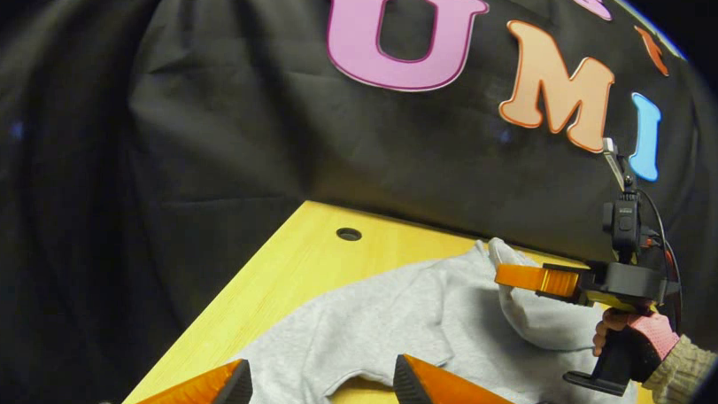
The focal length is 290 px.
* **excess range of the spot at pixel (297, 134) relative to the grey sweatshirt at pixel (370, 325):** 0.295 metres
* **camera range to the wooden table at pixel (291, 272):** 0.416 metres
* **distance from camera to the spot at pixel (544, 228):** 0.596 metres
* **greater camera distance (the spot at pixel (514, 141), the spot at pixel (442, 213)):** the spot at pixel (442, 213)
